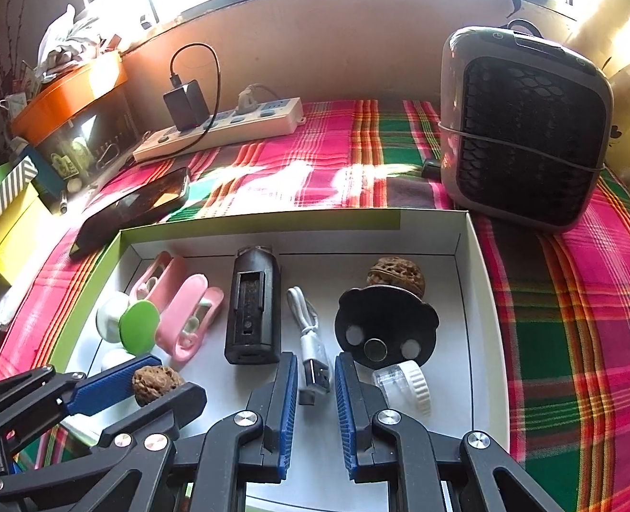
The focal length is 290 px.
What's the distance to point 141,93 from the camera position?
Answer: About 0.455 m.
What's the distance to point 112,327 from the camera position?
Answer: About 0.144 m.
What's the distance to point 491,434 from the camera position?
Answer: About 0.081 m.
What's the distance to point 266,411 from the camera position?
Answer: About 0.078 m.
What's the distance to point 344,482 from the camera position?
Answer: About 0.096 m.
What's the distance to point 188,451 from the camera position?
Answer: About 0.062 m.
